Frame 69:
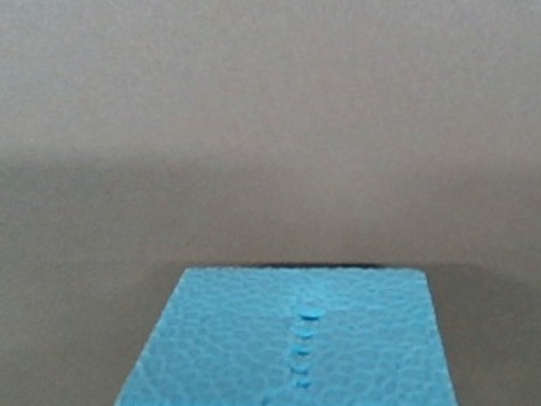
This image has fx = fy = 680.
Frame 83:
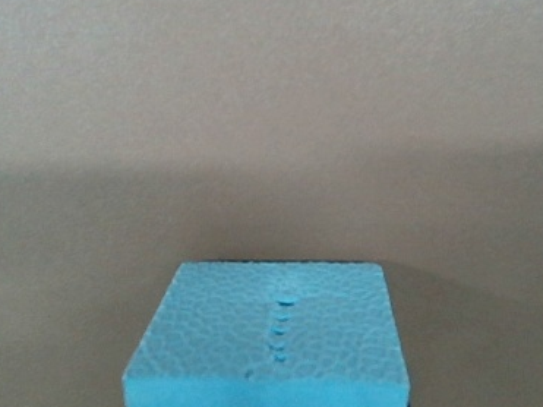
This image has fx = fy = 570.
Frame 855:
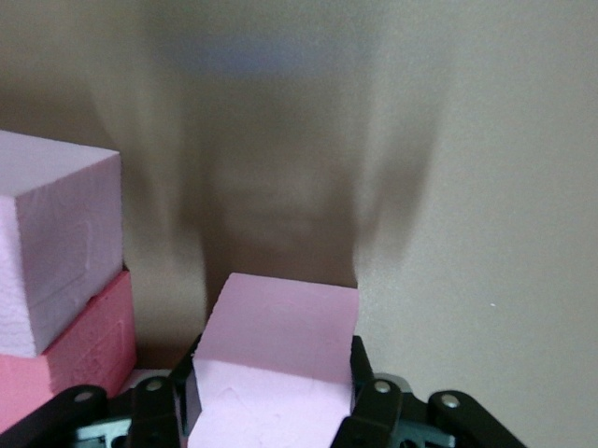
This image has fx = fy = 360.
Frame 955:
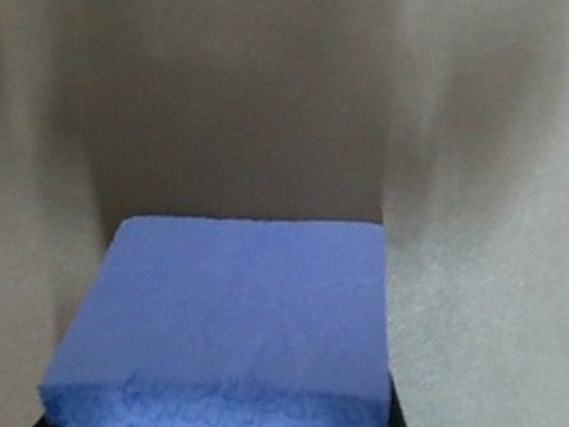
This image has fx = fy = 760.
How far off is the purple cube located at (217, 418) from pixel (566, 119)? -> Around 9.3 cm, point to point.
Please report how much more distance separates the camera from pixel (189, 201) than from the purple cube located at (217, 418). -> By about 5.1 cm.
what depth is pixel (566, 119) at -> Estimated at 15.7 cm.
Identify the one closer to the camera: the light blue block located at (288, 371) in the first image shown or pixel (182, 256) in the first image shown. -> Closer: the light blue block located at (288, 371) in the first image shown
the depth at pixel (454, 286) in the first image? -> I'd say 18.9 cm.
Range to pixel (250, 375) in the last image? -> 12.4 cm from the camera.
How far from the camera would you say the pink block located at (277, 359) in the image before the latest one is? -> 12.6 cm from the camera.
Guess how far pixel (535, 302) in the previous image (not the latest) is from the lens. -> About 17.3 cm.
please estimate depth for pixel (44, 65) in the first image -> The depth is 18.6 cm.
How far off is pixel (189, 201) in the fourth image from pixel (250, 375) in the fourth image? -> Estimated: 6.0 cm.
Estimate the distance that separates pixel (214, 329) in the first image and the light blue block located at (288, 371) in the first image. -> Best guess: 2.1 cm.
